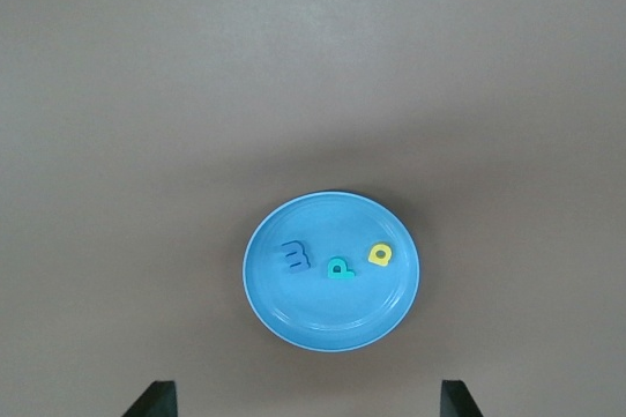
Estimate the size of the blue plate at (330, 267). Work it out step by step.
Actual size ≈ 19.7 cm
Edges: (243, 272), (418, 272)
Apparent size = 418 - 243 = 175 px
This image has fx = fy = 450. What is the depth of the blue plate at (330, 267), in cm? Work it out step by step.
Depth = focal length * actual size / apparent size = 450 * 19.7 / 175 = 50.7 cm
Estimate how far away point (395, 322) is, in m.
0.522
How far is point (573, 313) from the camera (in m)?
0.552
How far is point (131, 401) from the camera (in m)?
0.577
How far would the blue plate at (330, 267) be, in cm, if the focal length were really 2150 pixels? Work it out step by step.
Depth = focal length * actual size / apparent size = 2150 * 19.7 / 175 = 242.0 cm
